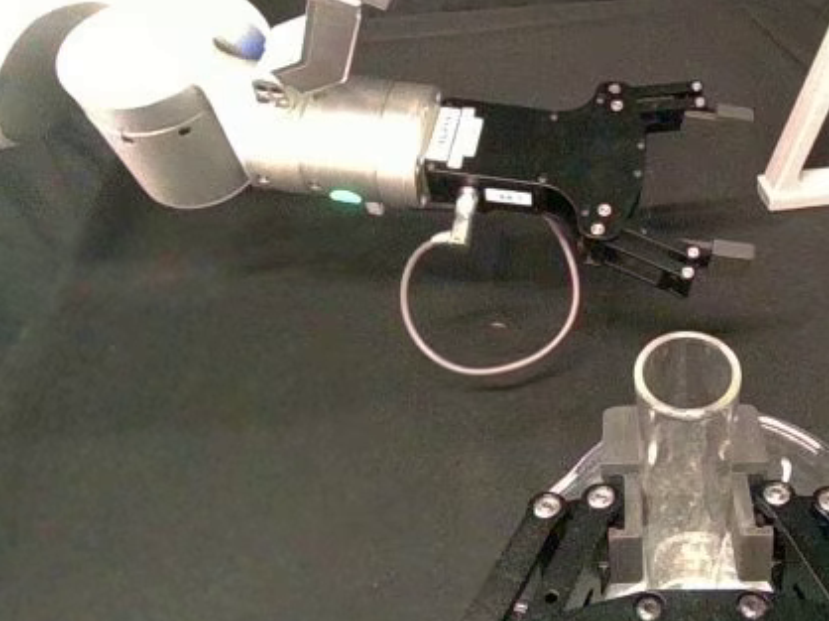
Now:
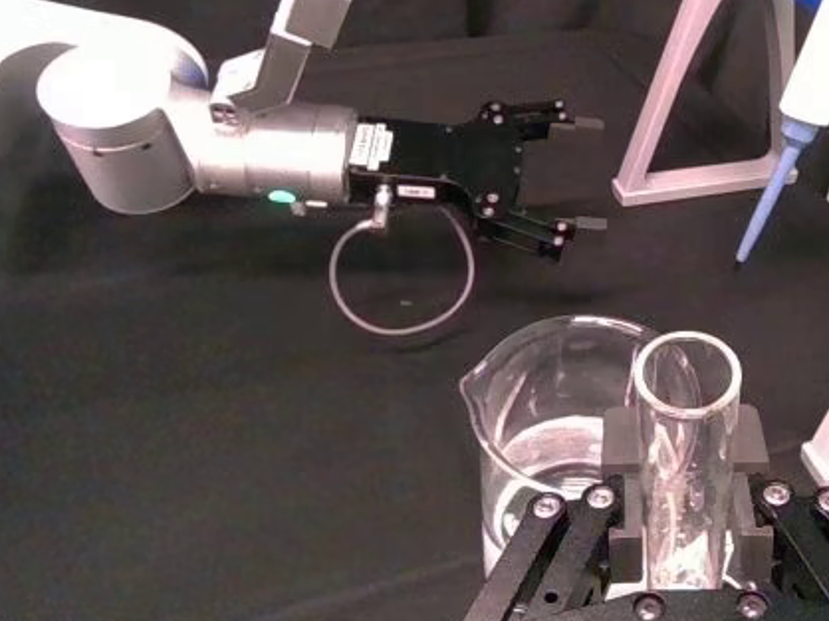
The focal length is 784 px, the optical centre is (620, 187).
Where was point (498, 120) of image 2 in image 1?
[617, 105]
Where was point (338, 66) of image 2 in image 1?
[451, 31]
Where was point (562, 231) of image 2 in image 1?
[693, 258]
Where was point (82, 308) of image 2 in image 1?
[142, 307]
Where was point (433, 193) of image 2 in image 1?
[529, 200]
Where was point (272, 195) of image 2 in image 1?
[334, 194]
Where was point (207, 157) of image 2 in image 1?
[253, 147]
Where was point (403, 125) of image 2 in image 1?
[497, 111]
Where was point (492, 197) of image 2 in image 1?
[604, 209]
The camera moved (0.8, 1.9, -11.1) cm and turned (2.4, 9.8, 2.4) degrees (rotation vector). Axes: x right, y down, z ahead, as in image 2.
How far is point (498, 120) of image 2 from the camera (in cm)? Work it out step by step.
In image 1: (617, 105)
Lens distortion: small
Corrected for the turn = (617, 105) rotated by (-2.4, -9.8, -2.4) degrees = (479, 140)
Shift in y = 140 − 120 = 20 px
Pixels from centre = 140 − 187 = -47 px
Depth = (focal length × move down − pixels from centre × move ahead) ÷ shift = (784 × 1.9 − (-47) × (-11.1)) ÷ 20 = (1489.6 − 521.7) ÷ 20 = 967.9 ÷ 20 = 48.4 cm
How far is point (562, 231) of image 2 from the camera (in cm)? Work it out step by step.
In image 1: (693, 258)
Lens distortion: small
Corrected for the turn = (693, 258) rotated by (-2.4, -9.8, -2.4) degrees = (562, 291)
Shift in y = 291 − 231 = 60 px
Pixels from centre = 291 − 187 = 104 px
Depth = (focal length × move down − pixels from centre × move ahead) ÷ shift = (784 × 1.9 − 104 × (-11.1)) ÷ 60 = (1489.6 − (-1154.4)) ÷ 60 = 2644 ÷ 60 = 44.1 cm
